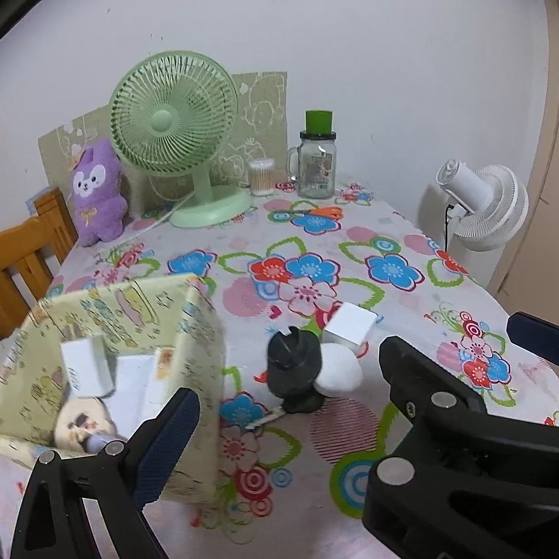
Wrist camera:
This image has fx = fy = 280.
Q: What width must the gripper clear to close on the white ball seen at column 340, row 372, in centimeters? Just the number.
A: 3.8
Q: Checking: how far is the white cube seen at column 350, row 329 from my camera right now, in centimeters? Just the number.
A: 25.9
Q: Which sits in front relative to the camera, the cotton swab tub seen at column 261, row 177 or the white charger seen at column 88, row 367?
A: white charger
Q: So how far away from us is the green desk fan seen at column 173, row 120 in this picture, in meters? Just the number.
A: 0.284
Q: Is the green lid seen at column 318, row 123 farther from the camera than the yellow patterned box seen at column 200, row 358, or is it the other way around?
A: green lid
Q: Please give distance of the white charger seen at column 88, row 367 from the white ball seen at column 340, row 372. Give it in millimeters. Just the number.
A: 233
